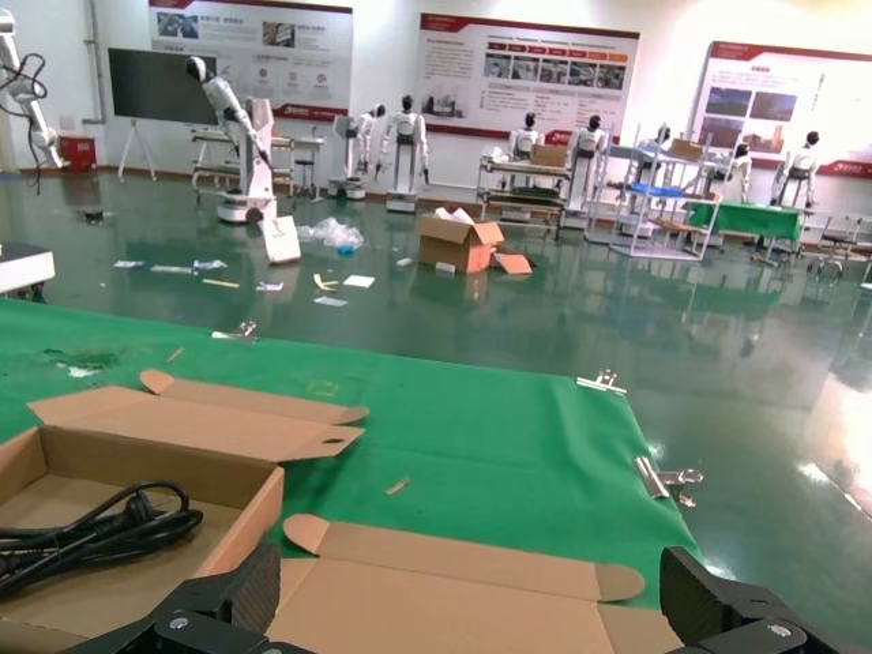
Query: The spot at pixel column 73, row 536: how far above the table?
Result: ~3.0 cm.
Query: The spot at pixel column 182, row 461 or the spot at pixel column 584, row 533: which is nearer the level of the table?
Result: The spot at pixel column 584, row 533.
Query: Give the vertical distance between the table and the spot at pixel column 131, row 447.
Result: ~4.6 cm.
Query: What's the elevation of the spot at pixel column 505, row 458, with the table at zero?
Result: ~0.0 cm.
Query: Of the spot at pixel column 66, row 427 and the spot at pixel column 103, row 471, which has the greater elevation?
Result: The spot at pixel column 66, row 427.
